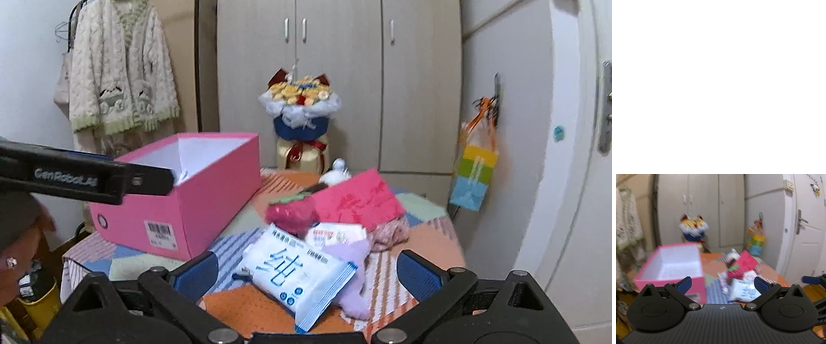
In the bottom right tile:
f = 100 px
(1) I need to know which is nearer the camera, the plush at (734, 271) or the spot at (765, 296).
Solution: spot at (765, 296)
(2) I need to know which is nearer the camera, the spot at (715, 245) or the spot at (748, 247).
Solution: spot at (748, 247)
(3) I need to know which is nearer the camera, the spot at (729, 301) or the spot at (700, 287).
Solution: spot at (700, 287)
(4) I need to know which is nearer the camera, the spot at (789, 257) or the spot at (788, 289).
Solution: spot at (788, 289)
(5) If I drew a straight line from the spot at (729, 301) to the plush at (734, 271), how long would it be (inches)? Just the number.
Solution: 4
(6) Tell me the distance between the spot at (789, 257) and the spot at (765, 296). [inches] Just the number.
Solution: 35
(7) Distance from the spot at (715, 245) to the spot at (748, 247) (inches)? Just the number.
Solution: 16
